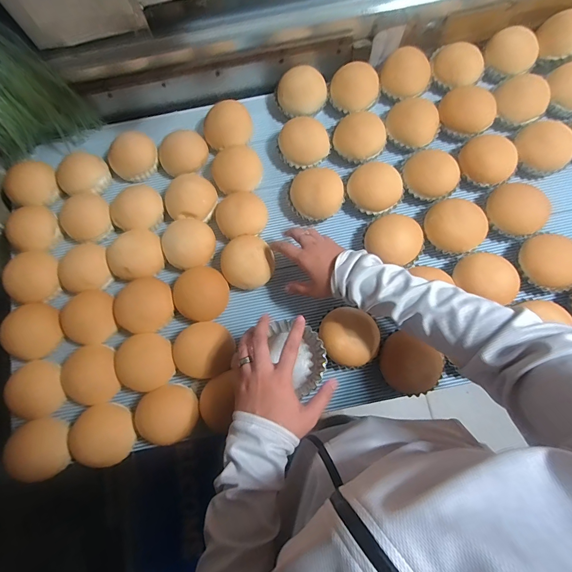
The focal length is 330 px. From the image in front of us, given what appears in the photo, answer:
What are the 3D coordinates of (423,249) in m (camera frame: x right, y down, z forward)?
(0.234, -0.062, 0.568)

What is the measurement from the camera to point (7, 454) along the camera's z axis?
1.592 ft

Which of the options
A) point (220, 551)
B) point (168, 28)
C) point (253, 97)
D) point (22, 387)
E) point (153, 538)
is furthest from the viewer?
point (153, 538)

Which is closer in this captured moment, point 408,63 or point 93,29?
point 93,29

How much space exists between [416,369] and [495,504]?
11.74 inches

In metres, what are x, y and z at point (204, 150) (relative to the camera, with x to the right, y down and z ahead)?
(-0.149, -0.250, 0.615)

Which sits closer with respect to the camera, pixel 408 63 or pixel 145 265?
pixel 145 265

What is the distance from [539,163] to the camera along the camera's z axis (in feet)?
1.90

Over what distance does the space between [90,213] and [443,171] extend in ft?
2.00

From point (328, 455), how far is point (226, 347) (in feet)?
0.75

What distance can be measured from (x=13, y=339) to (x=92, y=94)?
43.9 cm

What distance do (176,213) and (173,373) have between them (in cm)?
26.6

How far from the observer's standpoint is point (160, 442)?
0.48m

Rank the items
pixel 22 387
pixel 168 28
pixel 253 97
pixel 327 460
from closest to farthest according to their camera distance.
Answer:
pixel 327 460
pixel 22 387
pixel 168 28
pixel 253 97

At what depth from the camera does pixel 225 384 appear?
506mm

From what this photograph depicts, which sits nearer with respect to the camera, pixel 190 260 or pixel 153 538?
pixel 190 260

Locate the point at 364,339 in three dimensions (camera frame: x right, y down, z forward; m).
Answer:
(0.116, 0.079, 0.496)

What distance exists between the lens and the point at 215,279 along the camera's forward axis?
1.789ft

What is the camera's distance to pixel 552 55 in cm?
62.0

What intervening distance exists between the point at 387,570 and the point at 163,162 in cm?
64.2

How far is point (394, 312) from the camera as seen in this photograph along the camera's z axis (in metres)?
0.41

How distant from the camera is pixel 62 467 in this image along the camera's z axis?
0.50m

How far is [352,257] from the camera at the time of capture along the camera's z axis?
1.501 ft
